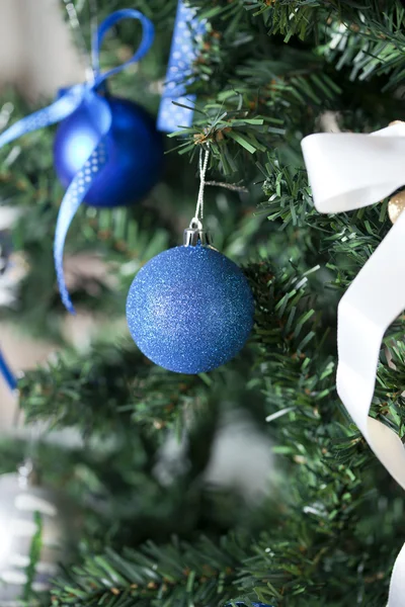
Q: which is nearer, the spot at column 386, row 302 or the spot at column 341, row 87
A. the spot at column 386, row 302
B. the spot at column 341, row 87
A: A.
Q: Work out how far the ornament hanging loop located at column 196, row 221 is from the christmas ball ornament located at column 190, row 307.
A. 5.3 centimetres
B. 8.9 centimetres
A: A.
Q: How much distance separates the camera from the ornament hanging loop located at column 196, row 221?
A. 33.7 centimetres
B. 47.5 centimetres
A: B.
